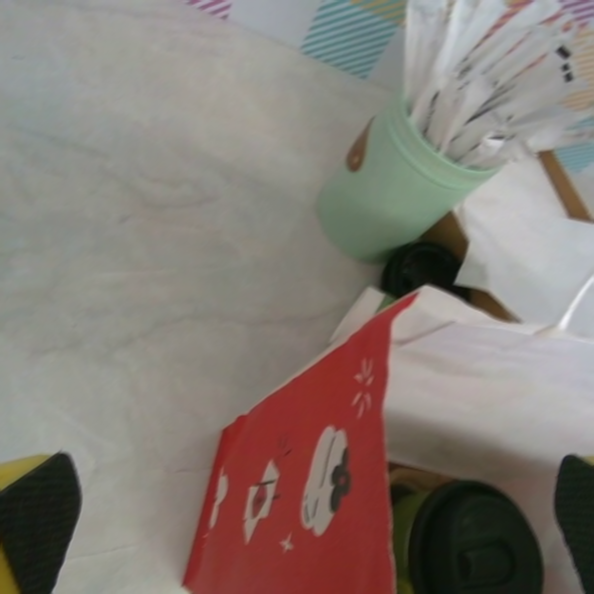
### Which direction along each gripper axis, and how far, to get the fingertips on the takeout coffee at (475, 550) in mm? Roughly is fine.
right by 94, then down by 181, then forward by 119

